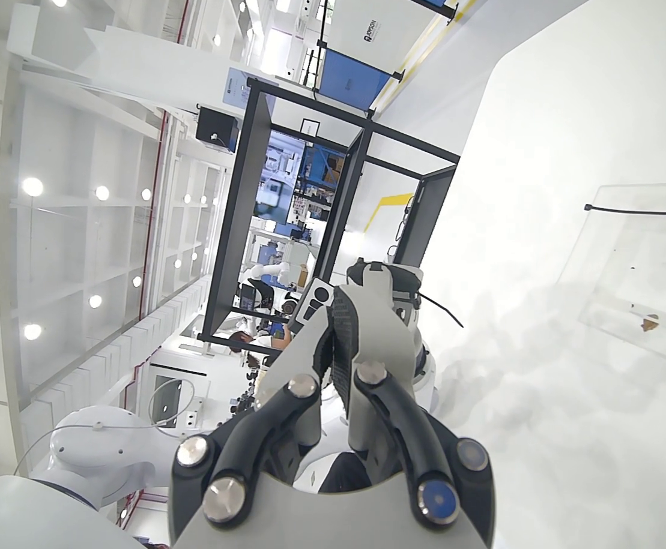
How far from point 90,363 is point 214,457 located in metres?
4.19

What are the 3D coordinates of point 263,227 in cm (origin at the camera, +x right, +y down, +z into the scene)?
(-106.9, -68.2, 442.5)

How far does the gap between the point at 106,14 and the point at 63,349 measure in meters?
3.37

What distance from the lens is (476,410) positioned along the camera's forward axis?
0.36 metres

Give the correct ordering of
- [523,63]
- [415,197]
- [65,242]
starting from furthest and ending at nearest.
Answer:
[65,242]
[415,197]
[523,63]

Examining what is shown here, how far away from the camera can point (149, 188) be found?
4.03 meters

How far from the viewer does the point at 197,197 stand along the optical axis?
500.4 centimetres

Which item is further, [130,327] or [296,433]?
[130,327]

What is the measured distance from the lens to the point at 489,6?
6.462ft

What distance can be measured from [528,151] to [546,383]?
0.30m

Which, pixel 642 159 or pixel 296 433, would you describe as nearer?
pixel 296 433

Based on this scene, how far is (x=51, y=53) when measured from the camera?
1.89 m

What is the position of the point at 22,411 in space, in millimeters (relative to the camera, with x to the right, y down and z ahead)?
(-2691, 1184, 2333)

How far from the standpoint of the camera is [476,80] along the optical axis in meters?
1.89

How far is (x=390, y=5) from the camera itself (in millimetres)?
2741

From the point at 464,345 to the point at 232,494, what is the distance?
1.371 feet

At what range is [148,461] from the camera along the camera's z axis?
37.5 cm
